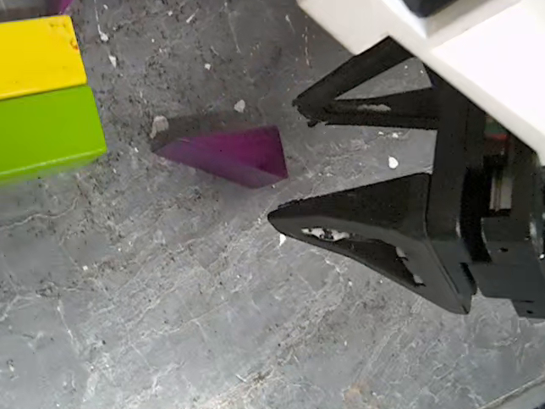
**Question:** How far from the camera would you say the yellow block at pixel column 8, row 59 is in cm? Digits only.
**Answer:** 21.2

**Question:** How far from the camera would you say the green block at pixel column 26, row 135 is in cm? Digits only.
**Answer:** 21.3

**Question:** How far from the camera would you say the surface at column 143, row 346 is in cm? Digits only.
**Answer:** 26.2

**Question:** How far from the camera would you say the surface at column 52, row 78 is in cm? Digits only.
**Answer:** 22.2

